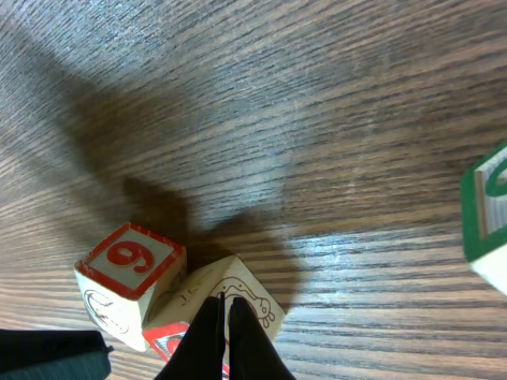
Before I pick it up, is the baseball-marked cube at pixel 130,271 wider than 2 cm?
yes
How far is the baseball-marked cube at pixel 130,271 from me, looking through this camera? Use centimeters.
11.9 cm
